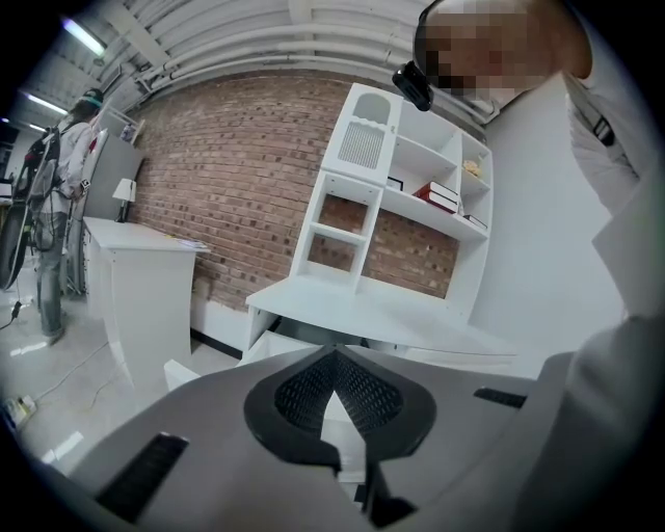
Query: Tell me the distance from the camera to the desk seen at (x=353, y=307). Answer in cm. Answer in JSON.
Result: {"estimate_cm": 48.6}
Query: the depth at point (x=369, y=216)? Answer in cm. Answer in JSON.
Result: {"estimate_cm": 76.5}
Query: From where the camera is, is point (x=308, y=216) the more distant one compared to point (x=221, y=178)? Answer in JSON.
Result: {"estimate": false}
